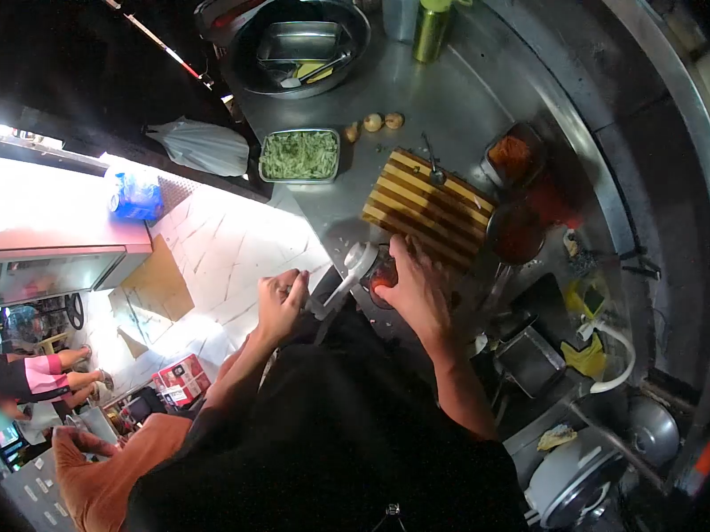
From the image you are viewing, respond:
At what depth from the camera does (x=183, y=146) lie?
62.5 cm

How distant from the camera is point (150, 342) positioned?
175.1cm

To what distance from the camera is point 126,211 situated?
4.122ft

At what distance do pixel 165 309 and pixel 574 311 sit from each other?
7.725ft

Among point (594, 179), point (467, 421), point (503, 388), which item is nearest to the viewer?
point (467, 421)

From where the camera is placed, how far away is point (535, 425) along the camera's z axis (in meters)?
0.73

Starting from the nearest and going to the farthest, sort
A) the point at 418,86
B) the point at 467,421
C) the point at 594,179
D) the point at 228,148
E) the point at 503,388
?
the point at 467,421 < the point at 594,179 < the point at 418,86 < the point at 228,148 < the point at 503,388

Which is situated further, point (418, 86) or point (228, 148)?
point (228, 148)

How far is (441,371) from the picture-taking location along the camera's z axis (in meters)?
0.34

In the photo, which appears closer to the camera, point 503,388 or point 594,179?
point 594,179

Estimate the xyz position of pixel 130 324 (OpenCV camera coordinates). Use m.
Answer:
(-1.939, 0.525, 1.731)

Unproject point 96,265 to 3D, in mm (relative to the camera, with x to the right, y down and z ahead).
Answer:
(-1767, 8, 1235)

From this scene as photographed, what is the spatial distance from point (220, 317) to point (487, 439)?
1700 millimetres

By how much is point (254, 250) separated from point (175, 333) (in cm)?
95.7

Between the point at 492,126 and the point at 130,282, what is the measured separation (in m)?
2.48

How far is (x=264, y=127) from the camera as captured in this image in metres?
0.73

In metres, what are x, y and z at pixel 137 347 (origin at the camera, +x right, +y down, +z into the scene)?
(-1.873, 0.717, 1.728)

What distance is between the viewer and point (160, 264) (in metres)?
1.62

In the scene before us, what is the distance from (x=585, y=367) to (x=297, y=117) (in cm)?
130.2

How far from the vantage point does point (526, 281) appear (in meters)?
0.65

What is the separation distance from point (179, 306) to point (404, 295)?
1856 mm

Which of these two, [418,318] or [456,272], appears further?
[456,272]

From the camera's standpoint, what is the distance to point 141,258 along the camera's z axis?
5.063ft
